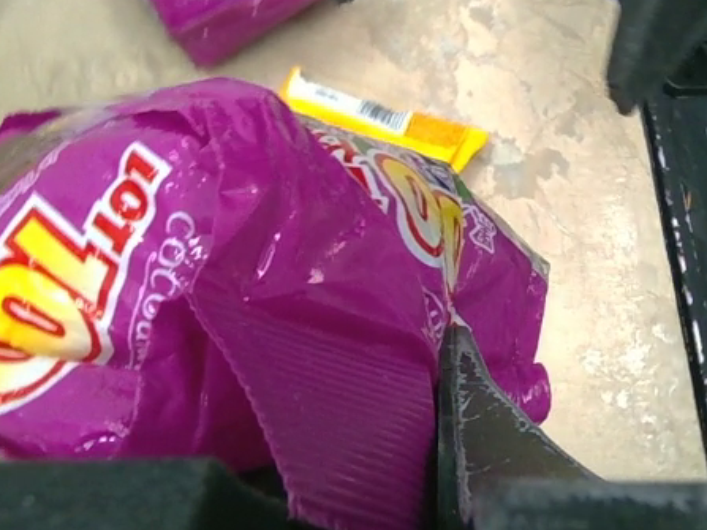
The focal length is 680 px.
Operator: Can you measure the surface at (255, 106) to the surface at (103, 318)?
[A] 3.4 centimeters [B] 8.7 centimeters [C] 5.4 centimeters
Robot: A
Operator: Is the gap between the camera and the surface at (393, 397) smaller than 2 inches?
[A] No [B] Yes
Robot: A
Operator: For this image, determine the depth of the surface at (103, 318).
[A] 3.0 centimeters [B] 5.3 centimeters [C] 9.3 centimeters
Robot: C
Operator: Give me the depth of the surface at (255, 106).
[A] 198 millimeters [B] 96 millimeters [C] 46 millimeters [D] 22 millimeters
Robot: B
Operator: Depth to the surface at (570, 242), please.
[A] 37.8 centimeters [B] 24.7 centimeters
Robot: A
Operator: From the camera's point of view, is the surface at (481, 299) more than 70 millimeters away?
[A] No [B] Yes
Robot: B
